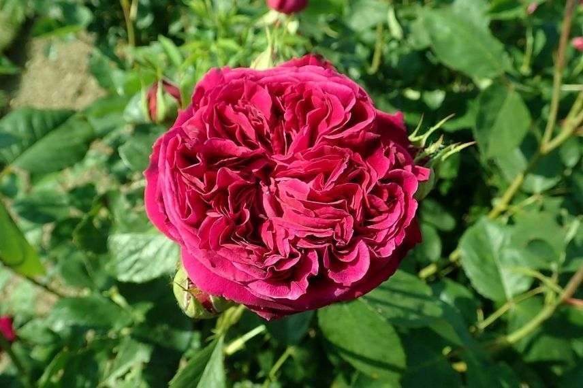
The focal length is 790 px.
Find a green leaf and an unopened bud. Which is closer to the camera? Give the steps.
Green leaf: at (464, 44), depth ≈ 40.6 cm
Unopened bud: at (197, 298), depth ≈ 27.8 cm
Depths: 27.8 < 40.6
Closer: unopened bud
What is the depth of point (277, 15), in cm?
38.0
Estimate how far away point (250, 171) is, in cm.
27.5
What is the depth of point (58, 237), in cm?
42.2
